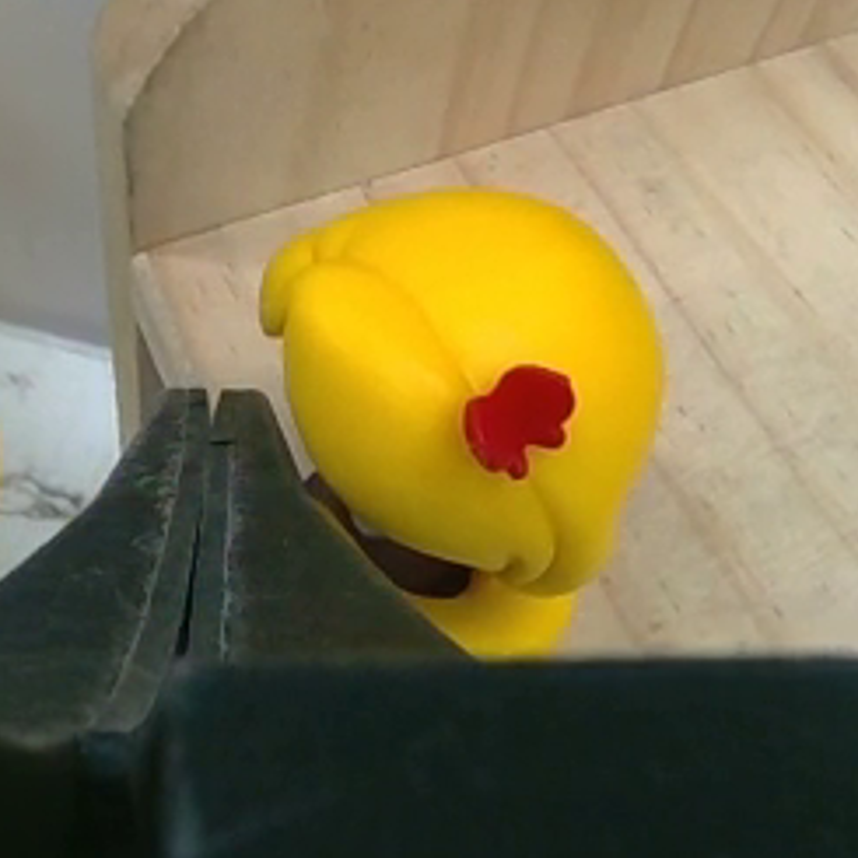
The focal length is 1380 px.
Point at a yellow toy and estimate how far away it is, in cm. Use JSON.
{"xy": [478, 376], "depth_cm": 10.6}
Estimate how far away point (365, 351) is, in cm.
10.9
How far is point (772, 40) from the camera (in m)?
0.201
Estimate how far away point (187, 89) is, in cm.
15.9
